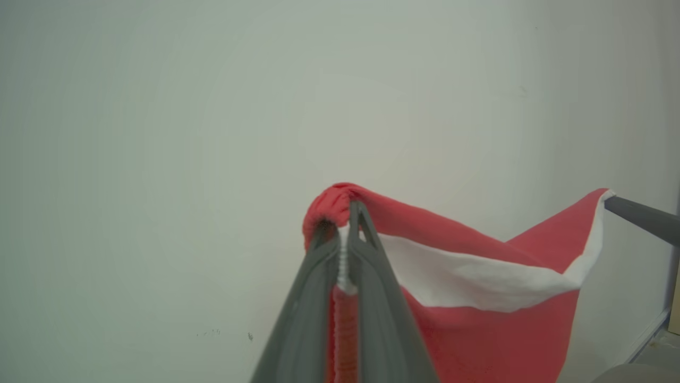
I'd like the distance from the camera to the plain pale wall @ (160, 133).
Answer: 24.4 cm
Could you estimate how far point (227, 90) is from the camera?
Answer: 34.4 cm
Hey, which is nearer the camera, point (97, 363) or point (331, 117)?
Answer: point (97, 363)
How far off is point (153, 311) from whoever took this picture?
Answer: 23.1 cm
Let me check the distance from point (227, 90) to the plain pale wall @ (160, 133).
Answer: 13.2 cm
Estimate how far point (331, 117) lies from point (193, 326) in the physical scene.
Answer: 33.1 cm
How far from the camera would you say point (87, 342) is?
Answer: 20.9 cm
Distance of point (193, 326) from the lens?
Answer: 24.5 cm
